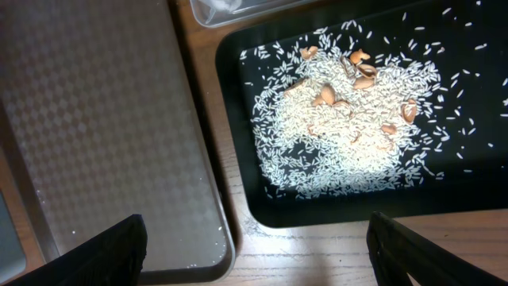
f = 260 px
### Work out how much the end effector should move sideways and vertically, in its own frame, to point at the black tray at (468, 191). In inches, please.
It's 7.7 in right and 2.6 in down in the gripper's frame.

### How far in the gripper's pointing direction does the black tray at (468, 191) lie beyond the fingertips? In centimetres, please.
It's 12.0 cm.

